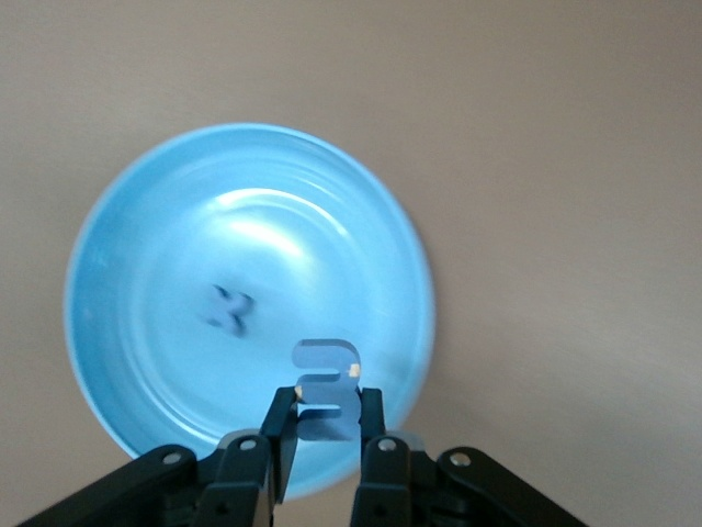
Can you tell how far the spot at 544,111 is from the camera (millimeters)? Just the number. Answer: 235
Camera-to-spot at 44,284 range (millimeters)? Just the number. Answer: 260
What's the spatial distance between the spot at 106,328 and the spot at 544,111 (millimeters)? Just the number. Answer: 274
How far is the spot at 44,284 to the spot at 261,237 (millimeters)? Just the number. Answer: 143
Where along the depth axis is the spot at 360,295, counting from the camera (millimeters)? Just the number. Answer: 233
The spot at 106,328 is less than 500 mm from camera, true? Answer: yes
